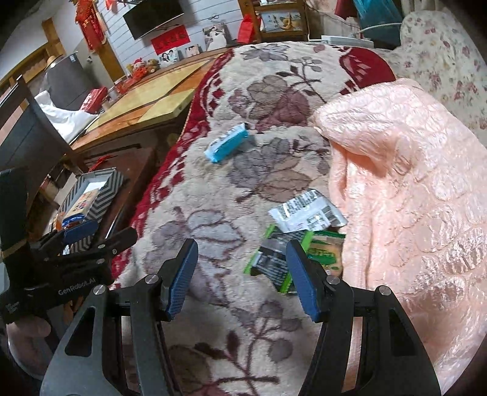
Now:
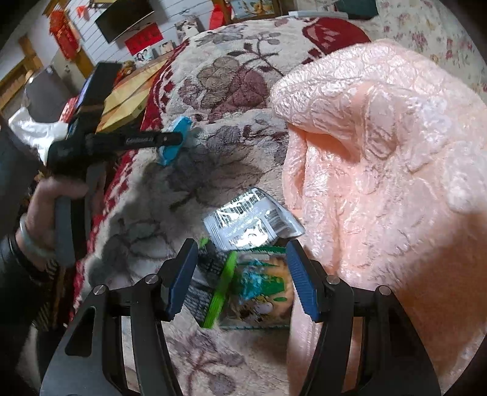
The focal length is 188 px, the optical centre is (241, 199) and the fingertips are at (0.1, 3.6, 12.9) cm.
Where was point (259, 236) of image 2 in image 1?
[318, 224]
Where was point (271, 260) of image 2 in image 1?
[327, 240]
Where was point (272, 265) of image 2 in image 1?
[328, 244]
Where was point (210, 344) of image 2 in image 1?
[279, 309]
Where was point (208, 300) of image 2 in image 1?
[286, 268]
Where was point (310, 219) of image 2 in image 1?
[352, 213]
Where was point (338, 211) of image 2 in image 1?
[371, 209]
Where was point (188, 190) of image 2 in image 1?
[250, 187]
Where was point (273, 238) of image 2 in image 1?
[328, 225]
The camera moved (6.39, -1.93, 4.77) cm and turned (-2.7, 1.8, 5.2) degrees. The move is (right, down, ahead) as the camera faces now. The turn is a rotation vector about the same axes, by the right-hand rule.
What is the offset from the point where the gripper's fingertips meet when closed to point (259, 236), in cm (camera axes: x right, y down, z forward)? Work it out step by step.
In image 1: (318, 224)
Lens distortion: too large to triangulate
Depth ~ 14.4 cm
Right of the camera = (x - centre x) * depth / focal length = (259 - 241) * 14.4 / 188 = 1.4 cm
Down from the camera = (y - centre y) * depth / focal length = (236 - 199) * 14.4 / 188 = 2.8 cm
From the fingertips = (right, down, depth) - fingertips = (1.4, 2.8, 14.4) - (0.1, 3.6, 12.9) = (1.3, -0.8, 1.5) cm
Would the fingertips close on that exact spot? no
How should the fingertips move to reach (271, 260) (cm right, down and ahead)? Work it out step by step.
In image 1: (327, 240)
Lens distortion: too large to triangulate
Depth ~ 13.3 cm
Right of the camera ~ 2.2 cm
Down from the camera ~ 4.5 cm
From the fingertips = (right, down, depth) - fingertips = (2.2, 4.5, 13.3) - (0.1, 3.6, 12.9) = (2.1, 0.9, 0.4) cm
Would the fingertips close on that exact spot? maybe
